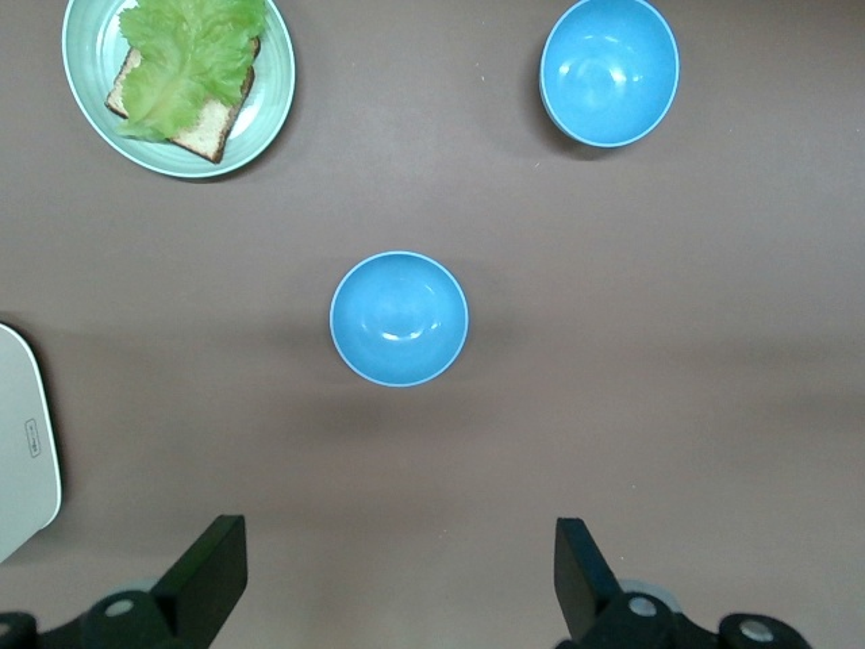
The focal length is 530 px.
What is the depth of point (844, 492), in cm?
67.2
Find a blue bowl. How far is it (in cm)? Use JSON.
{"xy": [611, 53], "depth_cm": 52.5}
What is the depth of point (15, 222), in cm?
50.7
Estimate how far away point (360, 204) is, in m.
0.54
